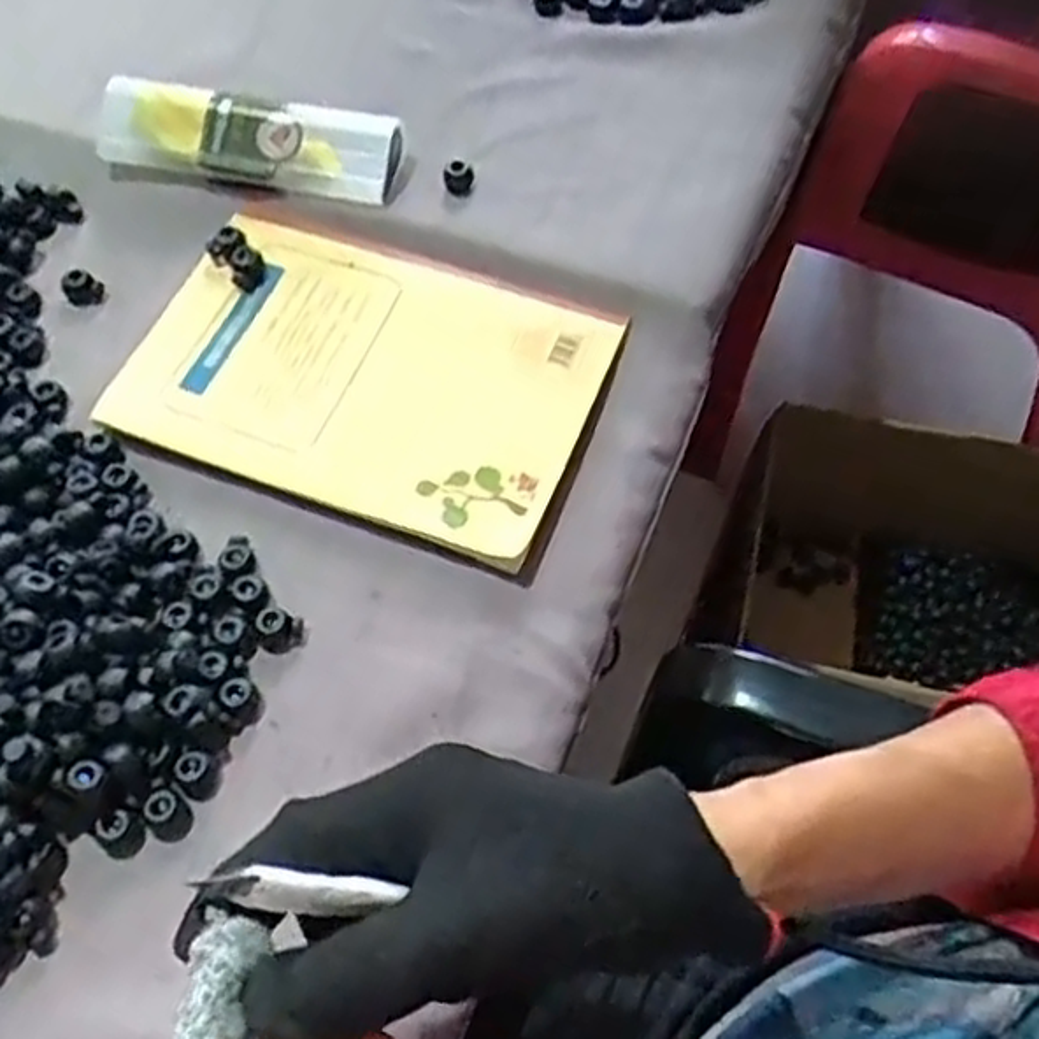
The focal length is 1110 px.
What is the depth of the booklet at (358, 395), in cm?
50.3
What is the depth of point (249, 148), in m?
0.536
